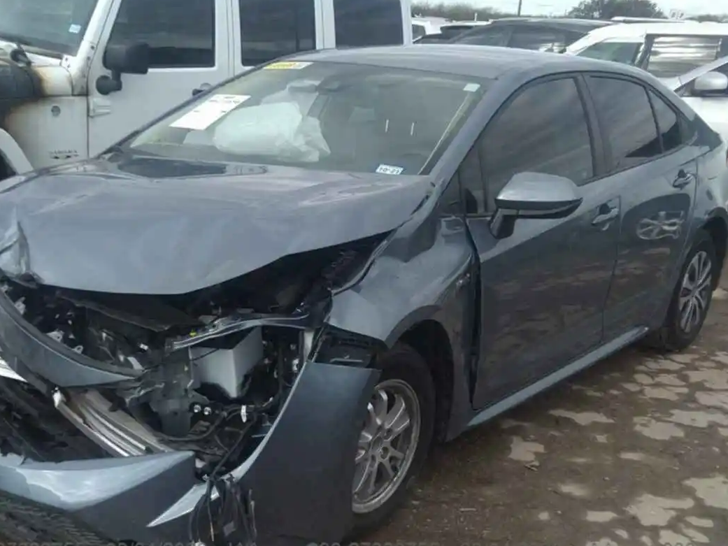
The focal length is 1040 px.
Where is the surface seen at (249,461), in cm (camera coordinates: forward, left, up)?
(289, 32, -53)

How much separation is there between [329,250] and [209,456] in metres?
0.78

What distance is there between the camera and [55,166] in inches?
168

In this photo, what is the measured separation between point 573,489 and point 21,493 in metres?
2.28

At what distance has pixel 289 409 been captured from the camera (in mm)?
2985

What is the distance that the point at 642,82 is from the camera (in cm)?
535

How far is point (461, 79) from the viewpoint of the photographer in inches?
170

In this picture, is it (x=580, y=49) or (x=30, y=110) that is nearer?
(x=30, y=110)

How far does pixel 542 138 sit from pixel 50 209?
204cm

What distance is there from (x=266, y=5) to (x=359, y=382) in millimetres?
4463

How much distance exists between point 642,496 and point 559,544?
594 mm

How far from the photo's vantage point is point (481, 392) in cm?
402

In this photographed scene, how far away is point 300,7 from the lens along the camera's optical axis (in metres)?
7.21

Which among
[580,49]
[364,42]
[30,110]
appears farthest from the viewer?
[580,49]

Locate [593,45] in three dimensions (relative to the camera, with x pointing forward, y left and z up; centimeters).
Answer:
(1220, -261, 260)

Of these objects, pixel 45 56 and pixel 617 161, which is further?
pixel 45 56

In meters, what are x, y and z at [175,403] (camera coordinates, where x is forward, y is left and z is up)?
(3.04, 0.56, -0.39)

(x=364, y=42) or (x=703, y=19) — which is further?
(x=703, y=19)

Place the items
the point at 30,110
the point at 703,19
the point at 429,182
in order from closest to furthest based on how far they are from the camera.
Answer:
the point at 429,182 < the point at 30,110 < the point at 703,19

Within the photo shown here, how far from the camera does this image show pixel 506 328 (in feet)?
13.3

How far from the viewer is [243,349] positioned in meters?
3.13

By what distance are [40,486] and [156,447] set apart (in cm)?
35

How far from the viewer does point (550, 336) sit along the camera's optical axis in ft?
14.4
